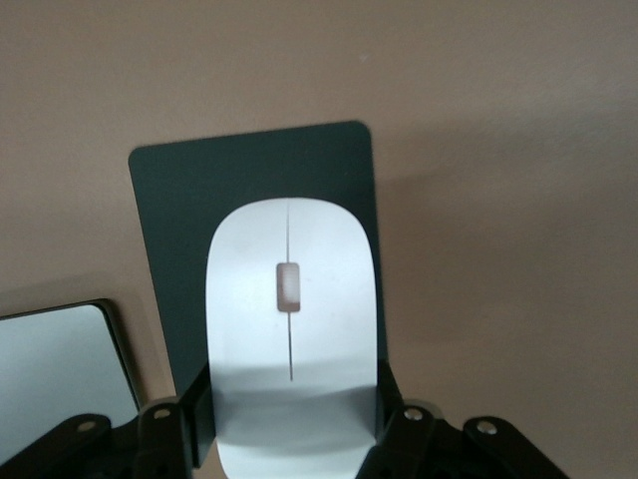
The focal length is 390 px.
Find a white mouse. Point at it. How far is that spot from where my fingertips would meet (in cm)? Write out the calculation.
Where the fingertips would meet: pixel (297, 390), depth ≈ 16.4 cm
White mouse: pixel (291, 296), depth ≈ 12.7 cm
Forward = object depth − fingertip depth = 12.7 − 16.4 = -3.7 cm
Right of the fingertips ≈ 0.0 cm
Down from the fingertips ≈ -4.5 cm
Distance = √(forward² + right² + down²) = √((-3.7)² + 0.0² + (-4.5)²) = 5.8 cm
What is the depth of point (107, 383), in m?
0.284
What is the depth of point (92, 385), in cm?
28.5
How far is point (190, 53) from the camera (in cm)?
24.4
